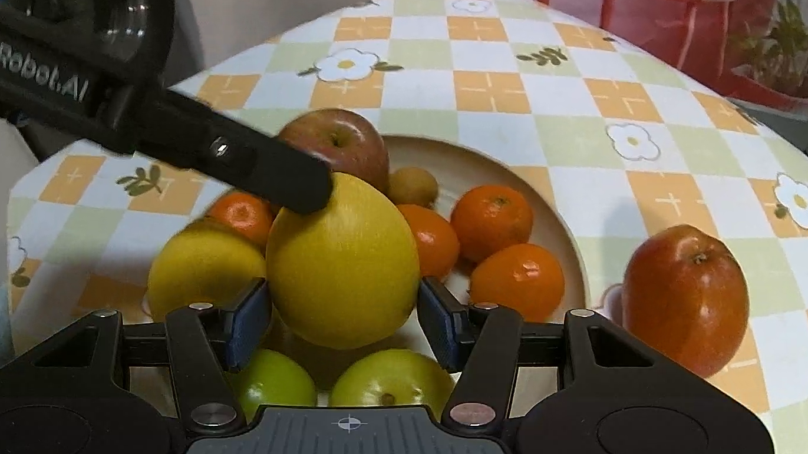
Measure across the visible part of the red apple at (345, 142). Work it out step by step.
Actual size: about 5.0 cm
Endpoints: (296, 118), (388, 163)
Size in pixels = sqrt((388 - 296)^2 + (163 - 118)^2) = 102 px
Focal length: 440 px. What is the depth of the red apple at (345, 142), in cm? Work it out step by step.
Distance from the camera = focal length * actual size / size in pixels = 440 * 5.0 / 102 = 21.6 cm
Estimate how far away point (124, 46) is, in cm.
100.4
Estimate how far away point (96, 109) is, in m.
0.081
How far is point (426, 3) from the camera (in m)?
0.444
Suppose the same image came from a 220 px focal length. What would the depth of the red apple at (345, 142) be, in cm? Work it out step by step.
Distance from the camera = focal length * actual size / size in pixels = 220 * 5.0 / 102 = 10.8 cm
